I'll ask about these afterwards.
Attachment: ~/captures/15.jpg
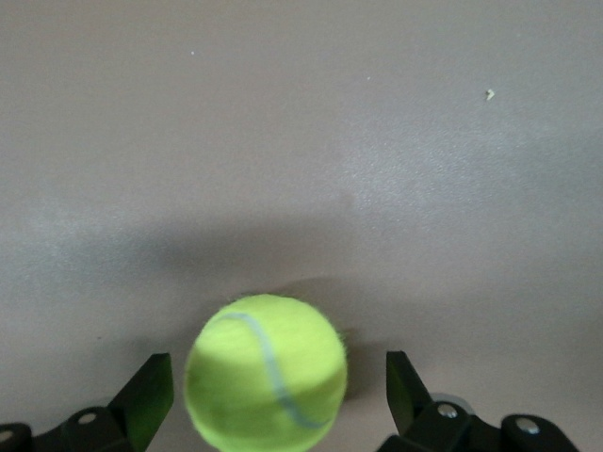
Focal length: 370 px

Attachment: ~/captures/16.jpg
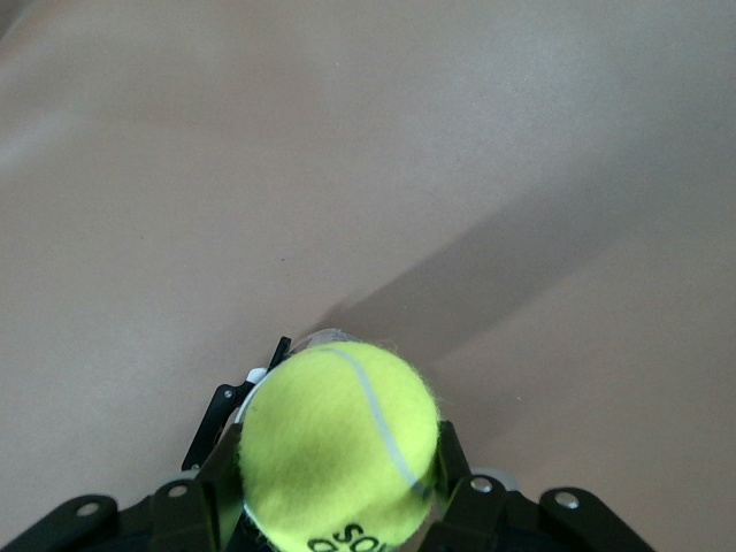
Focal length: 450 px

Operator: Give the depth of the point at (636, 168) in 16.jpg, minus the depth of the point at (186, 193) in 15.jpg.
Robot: 6.9 inches
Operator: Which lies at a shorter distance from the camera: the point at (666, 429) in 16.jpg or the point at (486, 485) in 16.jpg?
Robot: The point at (486, 485) in 16.jpg
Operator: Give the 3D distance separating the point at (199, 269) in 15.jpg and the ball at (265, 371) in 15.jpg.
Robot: Approx. 2.7 inches
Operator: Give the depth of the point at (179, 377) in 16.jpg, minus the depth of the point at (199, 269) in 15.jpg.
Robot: 7.6 inches
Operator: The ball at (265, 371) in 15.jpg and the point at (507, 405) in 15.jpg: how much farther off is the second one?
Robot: Approx. 1.7 inches
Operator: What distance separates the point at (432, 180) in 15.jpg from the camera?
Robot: Approx. 7.3 inches
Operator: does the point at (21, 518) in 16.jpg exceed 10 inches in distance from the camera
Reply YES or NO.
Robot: YES
